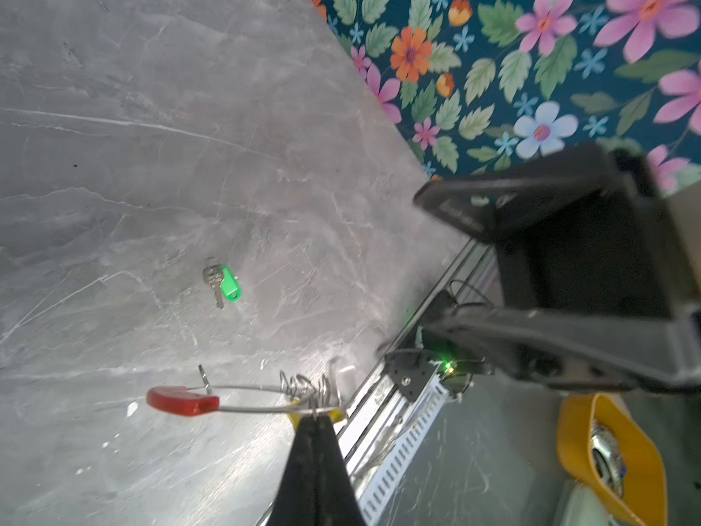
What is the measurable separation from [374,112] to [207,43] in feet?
1.042

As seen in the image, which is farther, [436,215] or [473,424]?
[473,424]

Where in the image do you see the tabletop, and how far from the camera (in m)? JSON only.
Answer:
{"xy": [96, 182], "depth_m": 0.321}

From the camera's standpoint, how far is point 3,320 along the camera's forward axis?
25.2 cm

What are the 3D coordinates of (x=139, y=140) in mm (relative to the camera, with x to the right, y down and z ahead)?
(-278, -151, 358)

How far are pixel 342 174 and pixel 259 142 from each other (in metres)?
0.149

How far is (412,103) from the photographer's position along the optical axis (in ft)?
2.127

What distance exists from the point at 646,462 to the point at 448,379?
1.691 ft

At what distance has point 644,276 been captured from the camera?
127 millimetres

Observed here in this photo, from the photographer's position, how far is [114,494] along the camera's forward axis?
0.268 m

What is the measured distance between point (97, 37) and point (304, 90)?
301mm

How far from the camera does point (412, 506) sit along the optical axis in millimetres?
434

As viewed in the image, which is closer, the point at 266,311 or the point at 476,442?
the point at 266,311

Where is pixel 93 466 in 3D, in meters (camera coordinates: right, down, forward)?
(-0.258, 0.192, 0.265)

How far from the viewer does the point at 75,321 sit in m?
0.282

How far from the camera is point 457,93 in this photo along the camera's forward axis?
58.8cm

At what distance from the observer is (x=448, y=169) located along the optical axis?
26.58 inches

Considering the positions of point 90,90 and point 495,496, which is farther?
point 495,496

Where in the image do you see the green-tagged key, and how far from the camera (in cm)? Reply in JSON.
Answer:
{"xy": [227, 284], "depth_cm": 37.1}
